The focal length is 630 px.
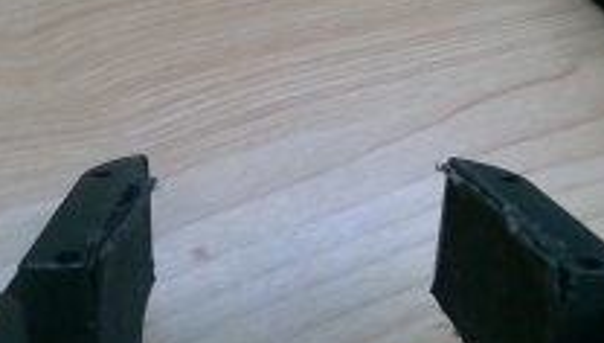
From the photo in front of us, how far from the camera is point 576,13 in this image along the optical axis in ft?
0.655

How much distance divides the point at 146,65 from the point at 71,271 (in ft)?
0.294

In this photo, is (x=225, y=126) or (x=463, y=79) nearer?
(x=225, y=126)

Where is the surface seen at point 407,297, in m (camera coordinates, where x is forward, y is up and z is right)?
(0.131, -0.026, 0.021)

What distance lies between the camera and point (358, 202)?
0.464 ft

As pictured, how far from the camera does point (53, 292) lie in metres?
0.068

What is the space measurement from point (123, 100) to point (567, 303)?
0.103 meters

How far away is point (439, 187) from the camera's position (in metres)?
0.149

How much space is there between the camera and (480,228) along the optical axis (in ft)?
0.298

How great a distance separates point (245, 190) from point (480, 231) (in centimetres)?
5.9

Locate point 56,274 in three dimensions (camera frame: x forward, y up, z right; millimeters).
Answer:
(68, -12, -27)

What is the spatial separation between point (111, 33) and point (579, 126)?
0.122 meters

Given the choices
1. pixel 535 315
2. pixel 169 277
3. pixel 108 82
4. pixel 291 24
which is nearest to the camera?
pixel 535 315

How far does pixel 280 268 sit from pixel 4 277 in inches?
2.09

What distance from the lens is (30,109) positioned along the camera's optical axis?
0.134 metres

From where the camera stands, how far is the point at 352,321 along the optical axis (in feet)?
0.411

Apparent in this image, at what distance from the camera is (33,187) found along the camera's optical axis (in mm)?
124

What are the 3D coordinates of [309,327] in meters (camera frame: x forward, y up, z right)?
(0.122, -0.030, 0.001)

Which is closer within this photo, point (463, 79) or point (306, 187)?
point (306, 187)

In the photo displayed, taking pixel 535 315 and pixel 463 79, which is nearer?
pixel 535 315

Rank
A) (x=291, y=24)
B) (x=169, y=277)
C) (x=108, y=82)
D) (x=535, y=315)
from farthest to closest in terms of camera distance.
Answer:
(x=291, y=24) > (x=108, y=82) > (x=169, y=277) > (x=535, y=315)

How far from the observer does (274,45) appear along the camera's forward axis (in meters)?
0.163

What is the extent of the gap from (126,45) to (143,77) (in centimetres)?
1.1
